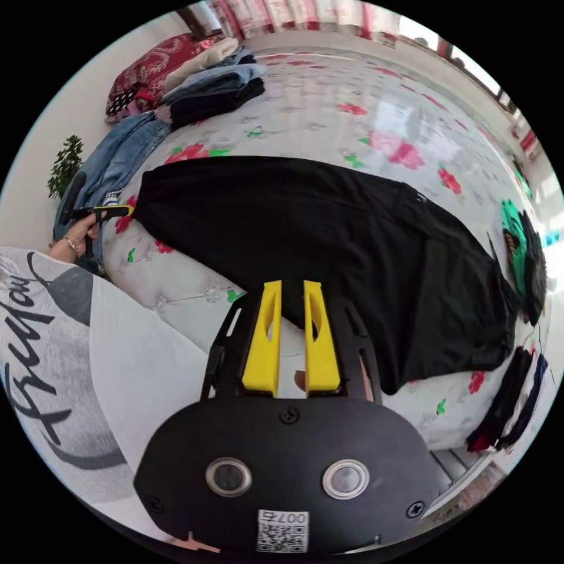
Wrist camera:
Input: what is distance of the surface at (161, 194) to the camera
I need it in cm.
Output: 28.5 cm
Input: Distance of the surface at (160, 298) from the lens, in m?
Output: 0.265 m
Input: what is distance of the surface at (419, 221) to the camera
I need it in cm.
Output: 19.7 cm
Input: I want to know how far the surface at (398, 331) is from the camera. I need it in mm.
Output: 207 mm
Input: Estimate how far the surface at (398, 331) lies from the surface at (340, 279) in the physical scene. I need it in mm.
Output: 119 mm
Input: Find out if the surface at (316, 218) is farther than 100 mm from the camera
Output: Yes
